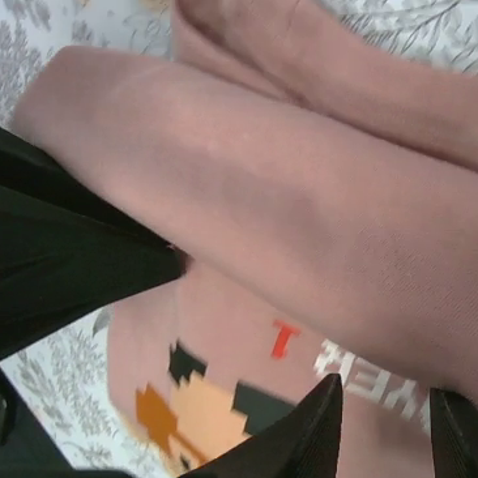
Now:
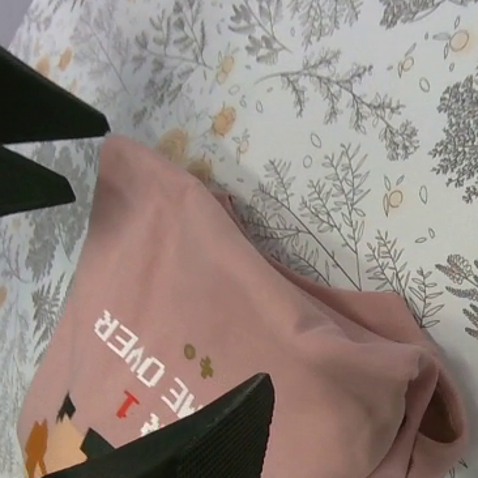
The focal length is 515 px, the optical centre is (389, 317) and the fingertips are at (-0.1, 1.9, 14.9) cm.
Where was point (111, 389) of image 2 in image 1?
[249, 323]
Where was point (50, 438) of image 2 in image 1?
[175, 405]
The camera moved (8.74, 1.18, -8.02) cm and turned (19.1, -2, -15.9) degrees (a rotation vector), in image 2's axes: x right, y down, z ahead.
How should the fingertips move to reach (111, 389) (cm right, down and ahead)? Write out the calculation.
Same point in image 1: (249, 323)
Lens distortion: small
Corrected for the turn = (249, 323) rotated by (-19.1, 2, 15.9) degrees = (241, 460)
Shift in x = 241 - 111 = 130 px
Pixels from centre = 241 - 389 = -148 px
Depth = (focal length × move right - pixels from centre × move ahead) / shift = (515 × 8.74 - (-148) × (-8.02)) / 130 = (4501.1 - 1186.96) / 130 = 3314.14 / 130 = 25.5 cm
Right of the camera = (x - centre x) × depth / focal length = (111 - 389) × 25.5 / 515 = -13.8 cm
Down from the camera = (y - centre y) × depth / focal length = (389 - 317) × 25.5 / 515 = 3.6 cm
Offset = (right, down, depth) - fingertips = (-13.8, 3.6, 25.5) - (-0.1, 1.9, 14.9) = (-13.7, 1.7, 10.6) cm
Between the fingers? no
